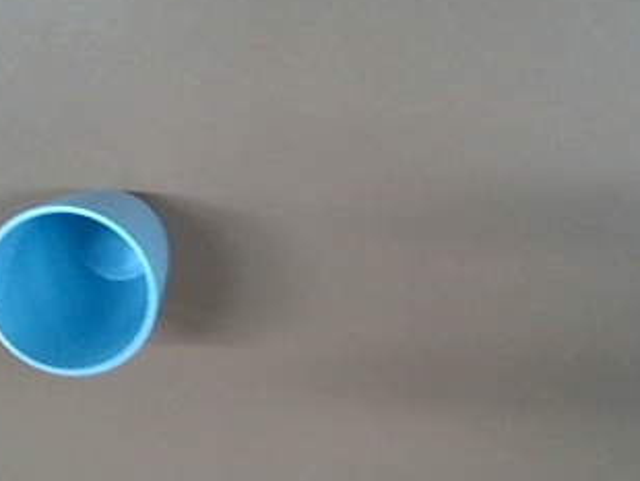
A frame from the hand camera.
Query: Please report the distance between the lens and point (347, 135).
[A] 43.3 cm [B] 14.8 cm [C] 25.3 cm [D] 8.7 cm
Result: A
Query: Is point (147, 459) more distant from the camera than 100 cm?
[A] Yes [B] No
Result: B
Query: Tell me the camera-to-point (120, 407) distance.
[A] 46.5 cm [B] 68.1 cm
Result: A
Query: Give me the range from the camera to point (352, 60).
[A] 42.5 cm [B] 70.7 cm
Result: A
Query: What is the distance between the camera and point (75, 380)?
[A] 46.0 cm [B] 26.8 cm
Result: A
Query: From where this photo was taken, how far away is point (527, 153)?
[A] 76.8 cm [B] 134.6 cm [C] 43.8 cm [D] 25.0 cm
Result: C
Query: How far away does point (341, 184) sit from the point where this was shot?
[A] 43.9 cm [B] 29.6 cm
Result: A
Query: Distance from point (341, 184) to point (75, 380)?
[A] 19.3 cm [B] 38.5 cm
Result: A
